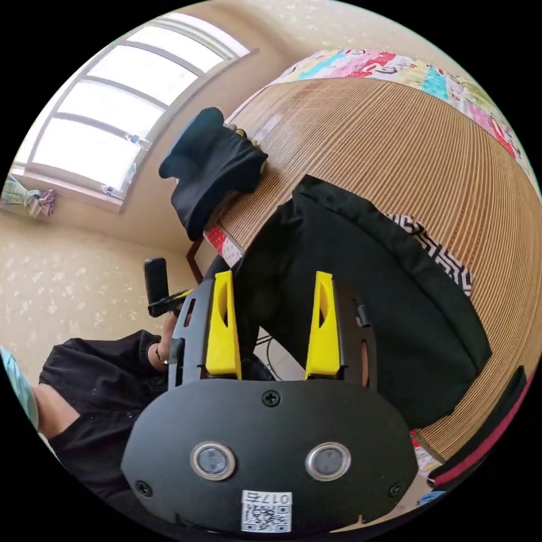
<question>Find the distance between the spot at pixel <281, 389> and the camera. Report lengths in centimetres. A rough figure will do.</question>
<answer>5 centimetres</answer>
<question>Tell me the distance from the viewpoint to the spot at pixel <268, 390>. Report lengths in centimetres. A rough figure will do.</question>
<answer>5 centimetres</answer>
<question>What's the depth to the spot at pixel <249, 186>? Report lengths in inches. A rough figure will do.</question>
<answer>14 inches</answer>
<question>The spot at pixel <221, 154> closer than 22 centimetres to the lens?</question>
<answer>no</answer>
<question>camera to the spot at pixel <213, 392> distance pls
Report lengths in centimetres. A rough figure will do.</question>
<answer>4 centimetres</answer>
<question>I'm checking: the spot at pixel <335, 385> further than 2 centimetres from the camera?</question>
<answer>yes</answer>
